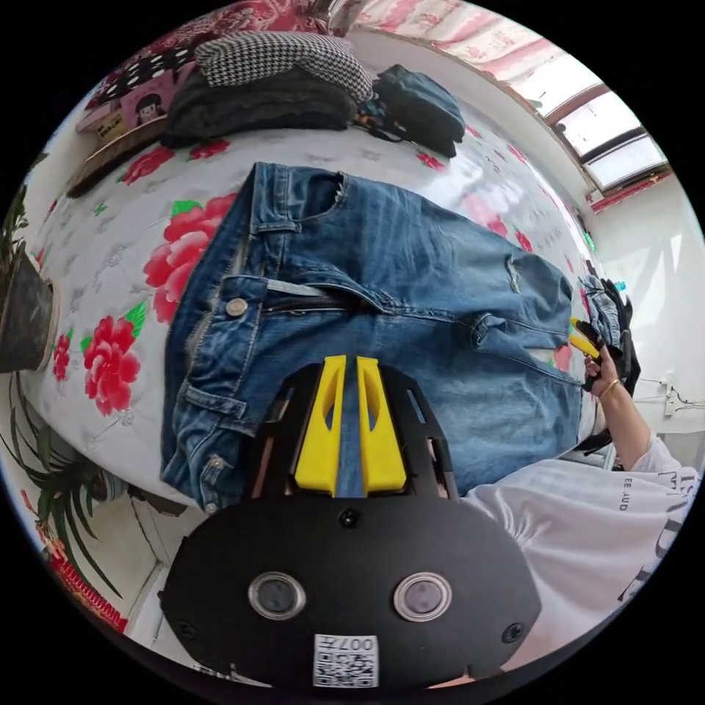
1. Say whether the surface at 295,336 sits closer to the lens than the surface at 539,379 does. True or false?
true
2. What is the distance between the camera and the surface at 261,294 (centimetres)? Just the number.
18.3
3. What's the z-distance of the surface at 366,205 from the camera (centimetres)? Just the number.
23.9
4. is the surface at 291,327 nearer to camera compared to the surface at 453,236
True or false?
true
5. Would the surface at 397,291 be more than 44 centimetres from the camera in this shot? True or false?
false
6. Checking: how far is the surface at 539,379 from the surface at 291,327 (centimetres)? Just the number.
49.6
